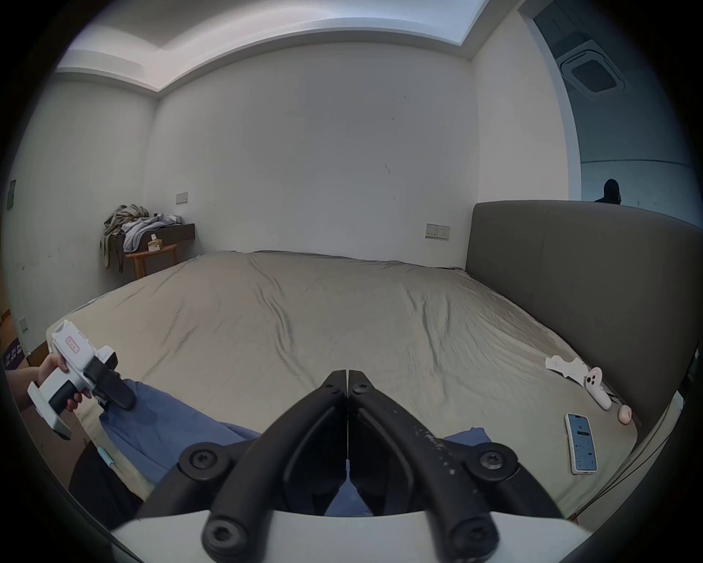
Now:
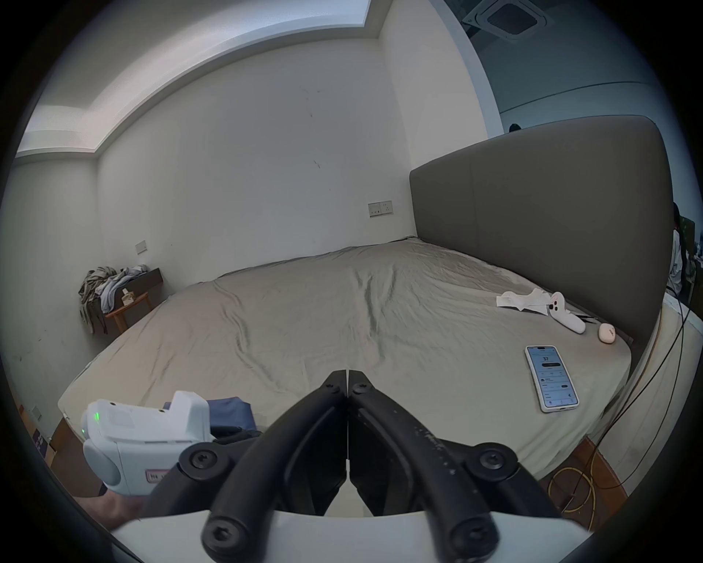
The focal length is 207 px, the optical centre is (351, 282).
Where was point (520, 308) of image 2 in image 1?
[564, 374]
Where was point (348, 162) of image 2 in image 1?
[419, 177]
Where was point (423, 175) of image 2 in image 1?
[490, 212]
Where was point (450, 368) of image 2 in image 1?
[508, 422]
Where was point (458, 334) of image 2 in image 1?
[514, 389]
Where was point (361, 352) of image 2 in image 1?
[424, 387]
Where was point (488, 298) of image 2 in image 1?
[538, 357]
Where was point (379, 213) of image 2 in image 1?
[435, 236]
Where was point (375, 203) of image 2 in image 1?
[434, 225]
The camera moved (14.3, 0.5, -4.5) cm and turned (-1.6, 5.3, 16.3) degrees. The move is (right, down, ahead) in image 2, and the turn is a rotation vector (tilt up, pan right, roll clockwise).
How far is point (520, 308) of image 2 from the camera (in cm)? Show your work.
Match in image 1: (564, 374)
Lens distortion: too large to triangulate
Depth ≈ 41.5 cm
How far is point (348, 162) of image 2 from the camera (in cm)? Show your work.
Match in image 1: (419, 177)
Lens distortion: too large to triangulate
Depth ≈ 131.6 cm
